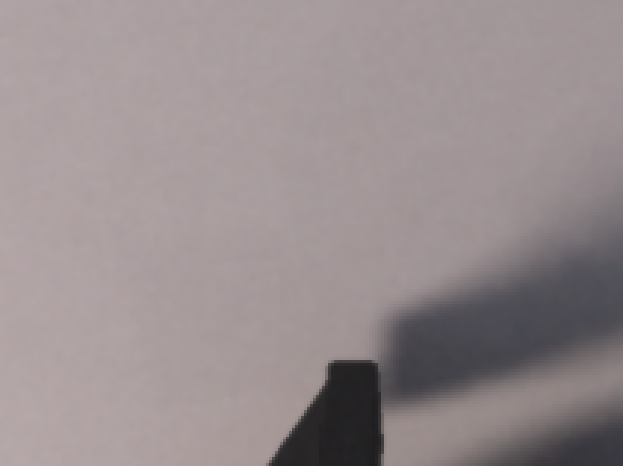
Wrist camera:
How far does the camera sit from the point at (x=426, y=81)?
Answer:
Looks like 122 mm.
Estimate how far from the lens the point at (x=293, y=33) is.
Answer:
Depth: 118 mm.
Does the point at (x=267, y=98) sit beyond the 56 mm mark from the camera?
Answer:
yes
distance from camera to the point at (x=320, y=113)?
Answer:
Around 124 mm.
